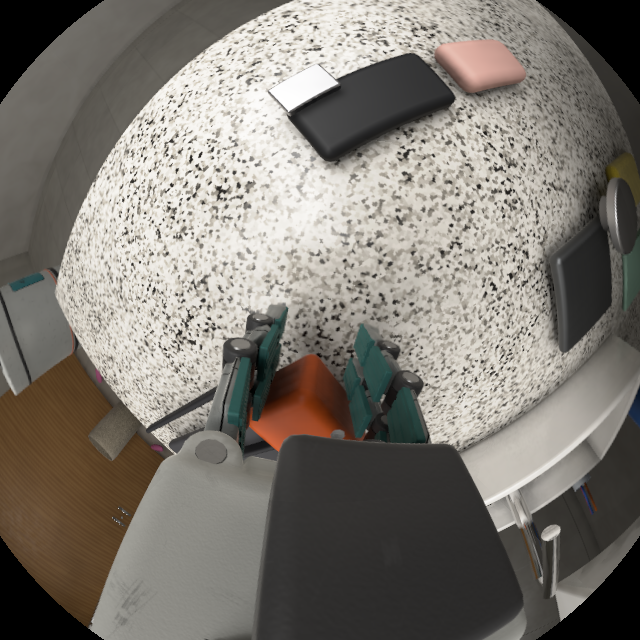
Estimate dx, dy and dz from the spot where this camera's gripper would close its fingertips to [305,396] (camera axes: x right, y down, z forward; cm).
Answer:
(-0.6, 1.6, -2.9)

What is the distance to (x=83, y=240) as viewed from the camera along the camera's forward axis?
0.19 metres

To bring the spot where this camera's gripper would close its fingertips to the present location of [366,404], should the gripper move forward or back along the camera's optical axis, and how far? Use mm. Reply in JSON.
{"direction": "back", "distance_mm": 27}

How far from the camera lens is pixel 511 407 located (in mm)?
226

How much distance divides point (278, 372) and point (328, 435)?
57 millimetres

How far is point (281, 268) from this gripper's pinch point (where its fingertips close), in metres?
0.08

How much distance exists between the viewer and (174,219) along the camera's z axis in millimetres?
176

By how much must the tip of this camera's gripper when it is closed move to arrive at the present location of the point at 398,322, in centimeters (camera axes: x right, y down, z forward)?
(7.0, -2.3, 4.8)

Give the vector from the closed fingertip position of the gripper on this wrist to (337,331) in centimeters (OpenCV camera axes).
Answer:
(1.7, -1.5, 5.7)

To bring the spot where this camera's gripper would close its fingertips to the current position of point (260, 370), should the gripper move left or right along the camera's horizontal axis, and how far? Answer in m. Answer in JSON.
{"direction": "left", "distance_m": 0.025}

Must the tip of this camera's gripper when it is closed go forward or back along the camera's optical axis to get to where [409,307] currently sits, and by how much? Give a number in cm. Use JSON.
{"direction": "forward", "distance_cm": 4.2}

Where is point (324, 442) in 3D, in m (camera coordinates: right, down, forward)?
(0.001, 0.017, 0.030)

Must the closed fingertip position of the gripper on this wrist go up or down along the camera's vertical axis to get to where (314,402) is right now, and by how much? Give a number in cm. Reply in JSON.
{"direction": "down", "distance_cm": 2.0}

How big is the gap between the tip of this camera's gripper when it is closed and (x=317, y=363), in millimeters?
3

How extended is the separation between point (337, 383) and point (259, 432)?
63mm

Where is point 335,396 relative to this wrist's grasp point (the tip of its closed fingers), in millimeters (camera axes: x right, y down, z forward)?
(12, 24, -4)

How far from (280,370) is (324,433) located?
55mm

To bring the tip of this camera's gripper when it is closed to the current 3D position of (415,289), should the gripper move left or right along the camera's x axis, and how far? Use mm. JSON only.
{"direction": "right", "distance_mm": 82}

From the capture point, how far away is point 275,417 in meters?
0.12

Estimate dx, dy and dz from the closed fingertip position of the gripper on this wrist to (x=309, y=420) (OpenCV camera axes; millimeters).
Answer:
(-4, 31, -25)
